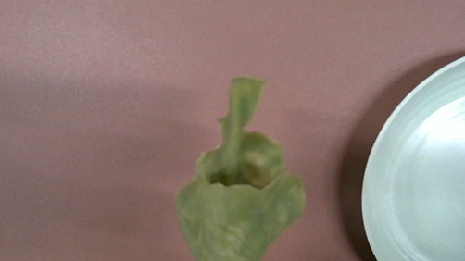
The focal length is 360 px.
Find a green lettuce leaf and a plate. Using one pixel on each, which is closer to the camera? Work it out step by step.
Green lettuce leaf: at (243, 198), depth ≈ 12.9 cm
Plate: at (450, 202), depth ≈ 27.1 cm
Compare the depths: 12.9 < 27.1
Closer: green lettuce leaf
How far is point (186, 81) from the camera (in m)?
0.27
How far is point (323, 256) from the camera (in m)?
0.29
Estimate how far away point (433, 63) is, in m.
0.26
